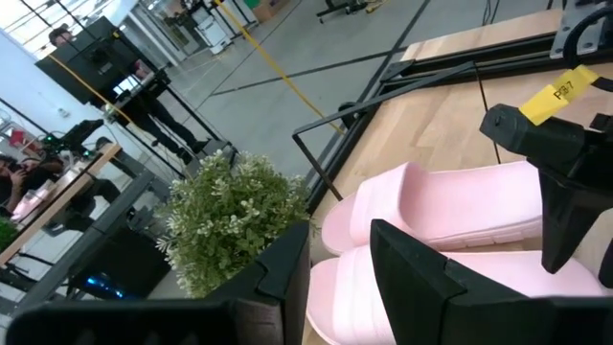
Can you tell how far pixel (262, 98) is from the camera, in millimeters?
3448 mm
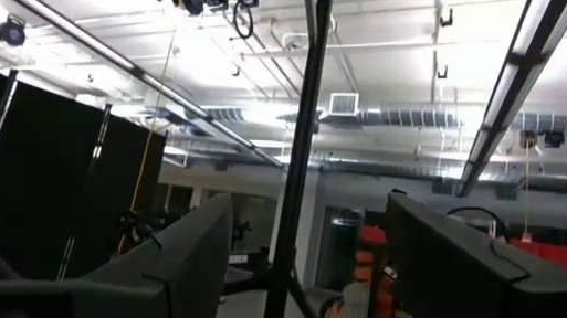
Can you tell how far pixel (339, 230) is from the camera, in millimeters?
4729 mm
